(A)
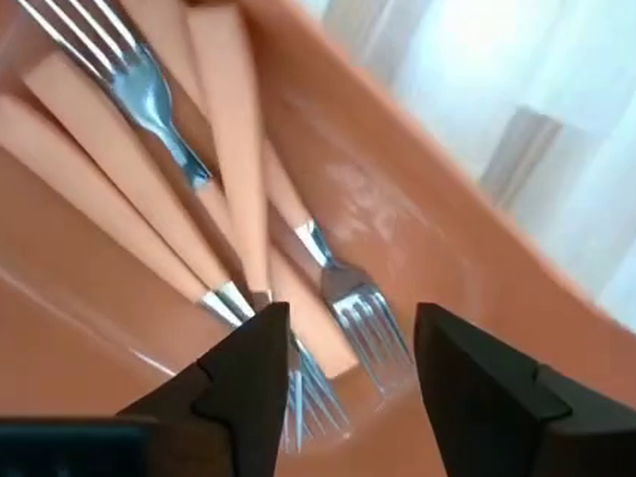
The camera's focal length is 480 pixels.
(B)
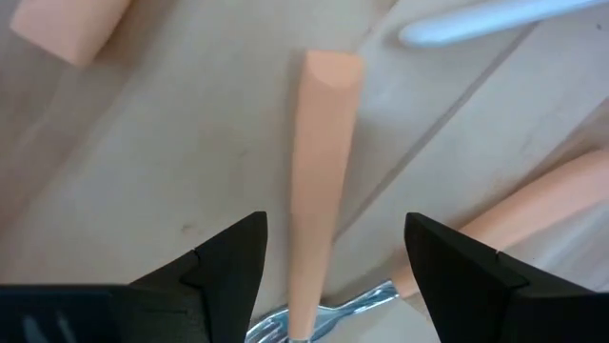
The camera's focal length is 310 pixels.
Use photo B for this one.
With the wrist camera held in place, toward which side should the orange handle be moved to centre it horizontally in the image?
left
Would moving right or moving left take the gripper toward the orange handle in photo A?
left
